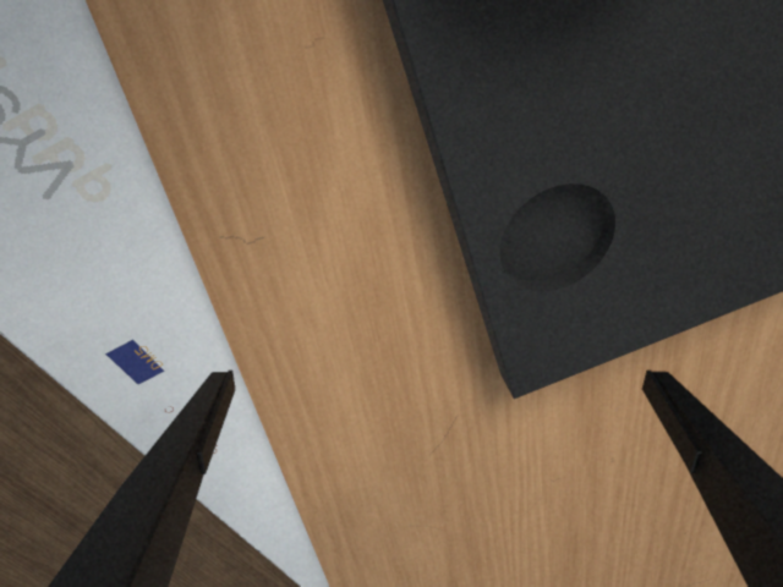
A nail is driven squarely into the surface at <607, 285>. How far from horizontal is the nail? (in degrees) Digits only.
90
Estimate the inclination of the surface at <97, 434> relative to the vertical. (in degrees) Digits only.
90
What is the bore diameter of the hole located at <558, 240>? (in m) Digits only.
0.031
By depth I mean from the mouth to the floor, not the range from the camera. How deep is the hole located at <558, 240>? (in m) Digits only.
0.006
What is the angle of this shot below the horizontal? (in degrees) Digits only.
54
